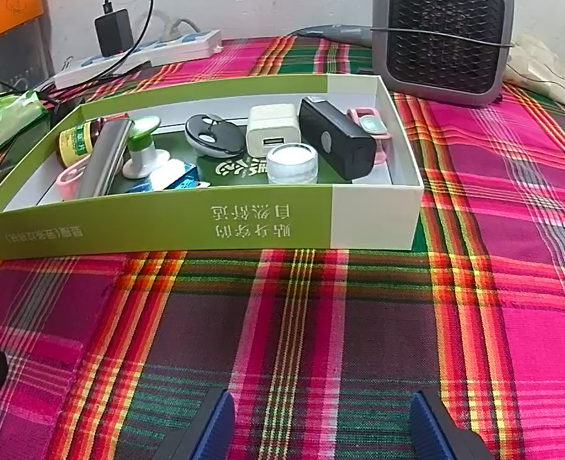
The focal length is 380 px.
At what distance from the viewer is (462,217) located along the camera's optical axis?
0.181 meters

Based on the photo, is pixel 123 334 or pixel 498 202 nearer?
pixel 123 334

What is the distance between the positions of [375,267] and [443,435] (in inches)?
3.50

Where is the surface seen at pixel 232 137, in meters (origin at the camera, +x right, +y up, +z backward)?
(-0.032, 0.058, -0.232)

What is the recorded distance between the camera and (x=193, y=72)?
1.334 ft

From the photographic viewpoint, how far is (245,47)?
486 millimetres

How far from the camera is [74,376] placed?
5.11 inches

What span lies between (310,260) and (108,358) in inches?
3.75

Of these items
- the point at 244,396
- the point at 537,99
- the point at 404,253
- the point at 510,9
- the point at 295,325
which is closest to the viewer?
the point at 244,396

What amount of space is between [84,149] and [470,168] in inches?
10.12

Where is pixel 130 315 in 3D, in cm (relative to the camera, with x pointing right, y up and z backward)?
(-6.6, -3.4, -15.1)

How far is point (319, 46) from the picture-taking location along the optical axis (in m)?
0.467

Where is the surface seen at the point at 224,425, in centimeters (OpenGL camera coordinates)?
(-1.8, -5.5, -9.8)

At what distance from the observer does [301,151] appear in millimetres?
200

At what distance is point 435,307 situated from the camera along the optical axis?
0.141m

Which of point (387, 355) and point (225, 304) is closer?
point (387, 355)

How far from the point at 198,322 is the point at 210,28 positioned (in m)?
0.548

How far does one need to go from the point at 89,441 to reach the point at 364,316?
0.379ft

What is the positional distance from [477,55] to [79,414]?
34.5 cm

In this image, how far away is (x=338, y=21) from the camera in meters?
0.508

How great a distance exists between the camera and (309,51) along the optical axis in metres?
0.444

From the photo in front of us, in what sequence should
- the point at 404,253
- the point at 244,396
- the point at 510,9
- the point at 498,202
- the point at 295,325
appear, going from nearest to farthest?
the point at 244,396, the point at 295,325, the point at 404,253, the point at 498,202, the point at 510,9

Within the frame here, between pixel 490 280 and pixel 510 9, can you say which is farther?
pixel 510 9
